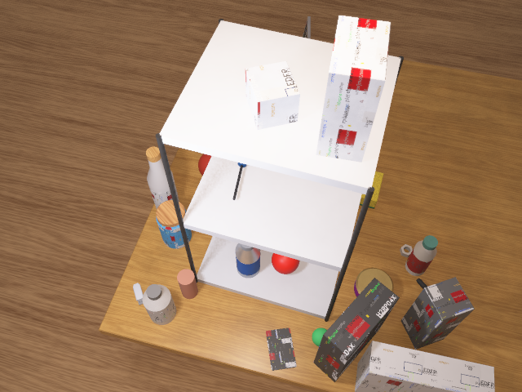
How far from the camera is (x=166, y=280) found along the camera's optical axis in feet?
3.828

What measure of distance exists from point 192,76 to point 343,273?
430 mm

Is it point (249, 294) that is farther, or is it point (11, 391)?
point (11, 391)

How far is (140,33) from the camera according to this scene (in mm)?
2795

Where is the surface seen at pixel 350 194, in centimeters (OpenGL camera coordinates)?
(17.4, 0.2, -97.5)

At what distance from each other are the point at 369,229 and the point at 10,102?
2058 mm

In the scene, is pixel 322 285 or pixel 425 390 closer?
pixel 425 390

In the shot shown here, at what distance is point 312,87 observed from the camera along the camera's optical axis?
0.778 m

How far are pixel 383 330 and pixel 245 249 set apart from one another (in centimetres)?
35.8

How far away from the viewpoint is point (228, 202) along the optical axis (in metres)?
0.965

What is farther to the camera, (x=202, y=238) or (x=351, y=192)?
(x=202, y=238)

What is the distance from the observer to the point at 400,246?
1218 mm

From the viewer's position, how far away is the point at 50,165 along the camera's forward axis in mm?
2301

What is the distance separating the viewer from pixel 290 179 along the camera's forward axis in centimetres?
99.4

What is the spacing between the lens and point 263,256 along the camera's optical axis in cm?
118.3

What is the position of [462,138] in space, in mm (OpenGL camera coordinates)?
(562, 161, -1402)

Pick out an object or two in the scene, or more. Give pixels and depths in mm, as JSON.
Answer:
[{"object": "box", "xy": [436, 313], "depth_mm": 938}, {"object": "jar", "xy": [171, 224], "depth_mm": 1115}]

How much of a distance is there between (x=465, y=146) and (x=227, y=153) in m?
0.916
